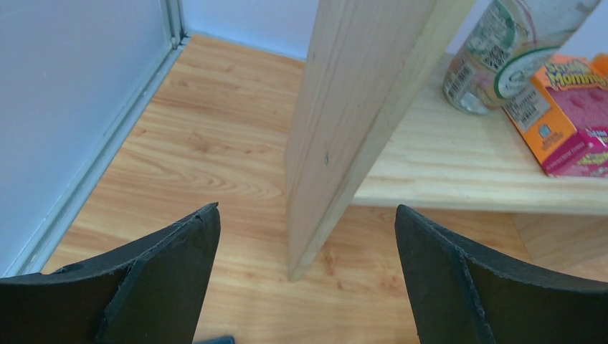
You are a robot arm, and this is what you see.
<question>Please compute the straight-line distance between the point at column 383, row 179 and the point at column 24, row 233. Report lengths in m.</question>
<answer>roughly 0.423 m</answer>
<question>how far is the point at column 422, row 226 from the point at column 527, row 288 in real life
Report lengths in m.</question>
<answer>roughly 0.057 m</answer>
<question>If you measured straight from the point at column 273, row 242 to the point at column 258, row 108 with a ruler, what would you get? Report lengths in m.</question>
<answer>roughly 0.250 m</answer>
<question>Find the distance between the point at column 258, row 108 and the camera. Report lengths in m.</question>
<answer>roughly 0.545 m</answer>
<question>In this picture, how far from the camera is the point at column 122, row 48? Report lengths in m.</question>
<answer>roughly 0.486 m</answer>
<question>i need the depth for the point at column 24, row 233
Report lengths in m.</question>
<answer>roughly 0.366 m</answer>
